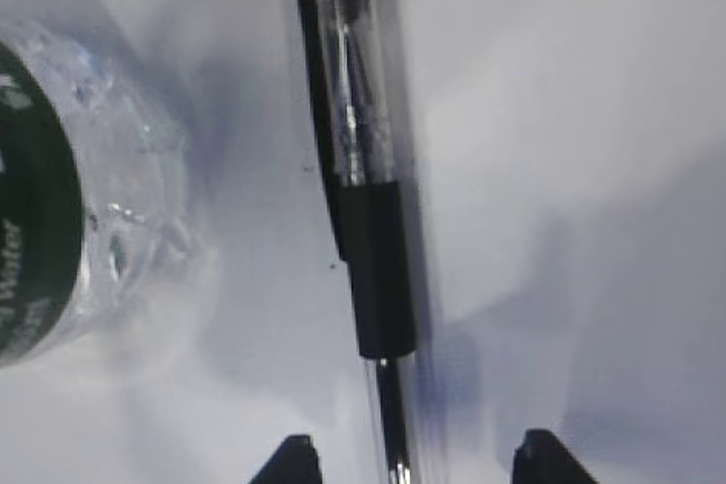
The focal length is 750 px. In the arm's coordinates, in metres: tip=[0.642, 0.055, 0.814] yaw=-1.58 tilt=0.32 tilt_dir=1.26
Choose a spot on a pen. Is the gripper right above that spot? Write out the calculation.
Pen: pixel (376, 265)
Going straight down, the gripper lands at: (438, 403)
Offset right in the image ≈ -0.009 m
Offset up in the image ≈ 0.028 m
Image right, in the arm's axes = (cos(yaw), sin(yaw)) = (cos(-1.58), sin(-1.58)) = (-0.009, -1.000)
Image up, in the arm's axes = (-sin(yaw), cos(yaw)) = (1.000, -0.009)
Move = offset right * image right + offset up * image up = -0.009 * (-0.009, -1.000) + 0.028 * (1.000, -0.009) = (0.028, 0.009) m
New position = tip + move = (0.642, 0.055) + (0.028, 0.009) = (0.670, 0.064) m
Distance to move = sqrt(0.028^2 + 0.009^2) = 0.029 m
Lined up (within 0.02 m)? 0.029 >= 0.02, so no
